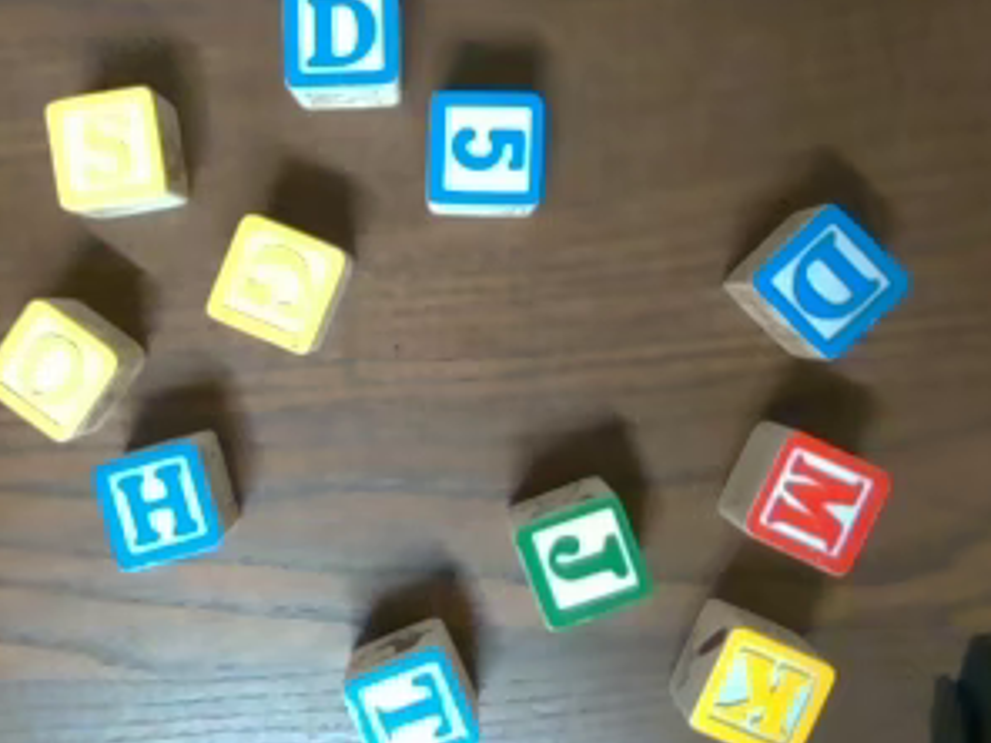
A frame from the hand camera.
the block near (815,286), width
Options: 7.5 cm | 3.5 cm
3.5 cm
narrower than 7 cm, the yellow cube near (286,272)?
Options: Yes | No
Yes
